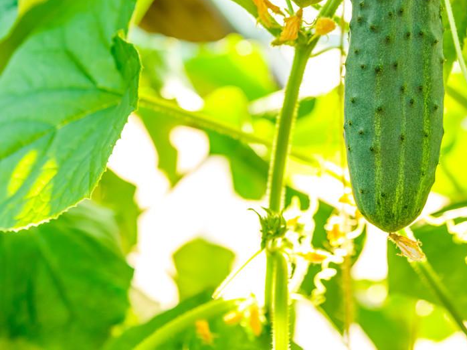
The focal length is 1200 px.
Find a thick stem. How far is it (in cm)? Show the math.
Position in the image: (283, 155)
Endpoints: (274, 331), (299, 44)
Size in pixels = √((299 − 274)² + (331 − 44)²) = 288 px
Real size ≈ 13.1 cm
Distance from the camera = focal length × real size / size in pixels = 1200 × 13.1 / 288 = 54.6 cm
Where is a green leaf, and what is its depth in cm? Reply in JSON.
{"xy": [450, 275], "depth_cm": 64.3}
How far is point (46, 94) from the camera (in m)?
0.616
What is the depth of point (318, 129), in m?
0.809
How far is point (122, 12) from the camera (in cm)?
61.1
